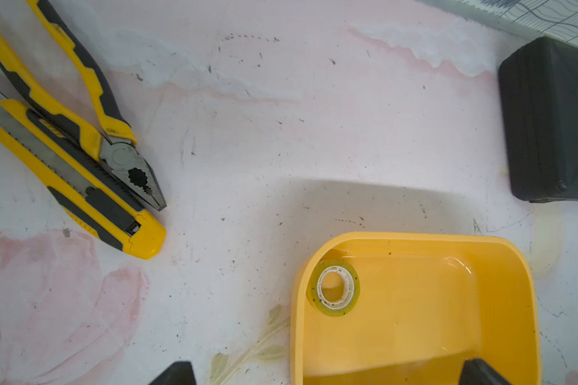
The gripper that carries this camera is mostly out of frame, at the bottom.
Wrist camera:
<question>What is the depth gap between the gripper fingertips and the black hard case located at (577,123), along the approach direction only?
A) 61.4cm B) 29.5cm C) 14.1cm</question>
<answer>B) 29.5cm</answer>
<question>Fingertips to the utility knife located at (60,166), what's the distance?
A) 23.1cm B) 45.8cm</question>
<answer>A) 23.1cm</answer>
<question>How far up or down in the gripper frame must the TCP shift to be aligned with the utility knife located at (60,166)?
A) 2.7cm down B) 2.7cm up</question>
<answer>B) 2.7cm up</answer>
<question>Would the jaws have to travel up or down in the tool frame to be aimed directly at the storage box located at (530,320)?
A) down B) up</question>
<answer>A) down</answer>
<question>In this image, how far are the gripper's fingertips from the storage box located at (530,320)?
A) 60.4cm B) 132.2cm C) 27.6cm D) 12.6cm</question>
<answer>C) 27.6cm</answer>
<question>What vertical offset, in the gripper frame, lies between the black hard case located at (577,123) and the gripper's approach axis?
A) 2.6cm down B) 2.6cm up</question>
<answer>B) 2.6cm up</answer>
